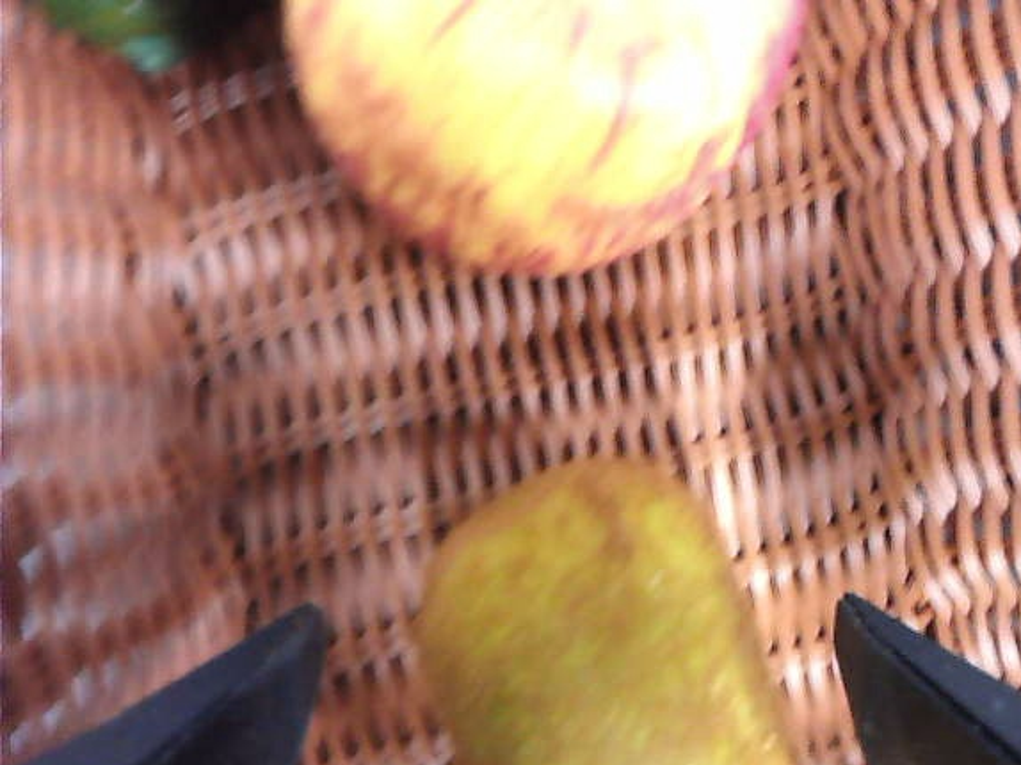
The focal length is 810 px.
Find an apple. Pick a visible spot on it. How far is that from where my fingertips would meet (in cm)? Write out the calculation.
Where the fingertips would meet: at (589, 622), depth ≈ 12.3 cm
Apple: at (536, 116), depth ≈ 9.6 cm
Forward = object depth - fingertip depth = 9.6 - 12.3 = -2.7 cm
Right of the fingertips ≈ -0.6 cm
Down from the fingertips ≈ -6.6 cm
Distance = sqrt(forward^2 + right^2 + down^2) = sqrt((-2.7)^2 + (-0.6)^2 + (-6.6)^2) = 7.2 cm
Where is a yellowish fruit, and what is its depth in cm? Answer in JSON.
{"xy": [605, 668], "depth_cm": 11.1}
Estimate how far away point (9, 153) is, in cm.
12.4
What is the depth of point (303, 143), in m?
0.154
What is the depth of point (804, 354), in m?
0.165
